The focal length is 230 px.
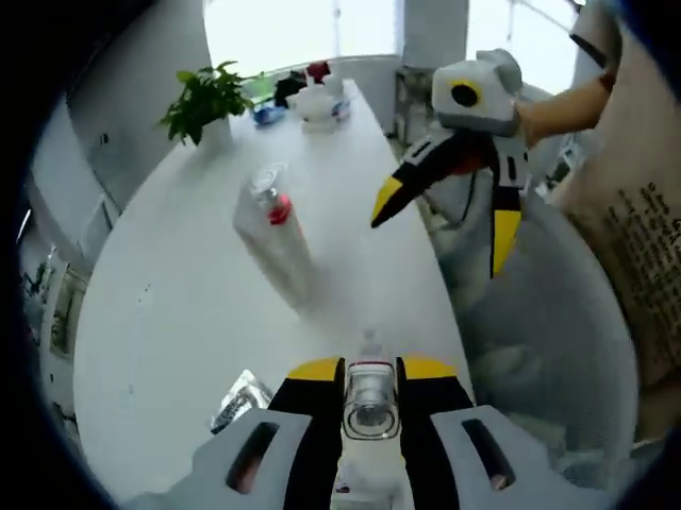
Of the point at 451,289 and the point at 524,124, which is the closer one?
the point at 524,124

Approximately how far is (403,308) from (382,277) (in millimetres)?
55

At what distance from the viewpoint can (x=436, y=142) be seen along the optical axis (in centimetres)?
18.6

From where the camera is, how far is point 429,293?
11.80 inches

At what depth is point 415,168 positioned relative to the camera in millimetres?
189

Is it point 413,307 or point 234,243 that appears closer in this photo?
point 413,307

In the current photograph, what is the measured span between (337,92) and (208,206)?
65.2cm

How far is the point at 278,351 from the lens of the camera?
0.867ft

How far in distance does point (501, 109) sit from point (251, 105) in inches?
34.27

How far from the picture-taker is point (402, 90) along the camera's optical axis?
152.8cm

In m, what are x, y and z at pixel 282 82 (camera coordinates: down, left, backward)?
(-0.890, 0.398, -0.802)

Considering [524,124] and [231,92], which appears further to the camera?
[231,92]

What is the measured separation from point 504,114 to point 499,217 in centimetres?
9.0

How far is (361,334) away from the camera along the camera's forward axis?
0.903 ft

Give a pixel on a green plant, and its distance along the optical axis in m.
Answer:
(204,101), 0.476 m

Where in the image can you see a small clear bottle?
(369,409)

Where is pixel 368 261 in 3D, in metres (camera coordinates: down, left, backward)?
(0.001, -0.009, -0.335)

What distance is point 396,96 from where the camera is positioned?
1.643 metres

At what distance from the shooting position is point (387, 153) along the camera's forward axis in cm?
51.0
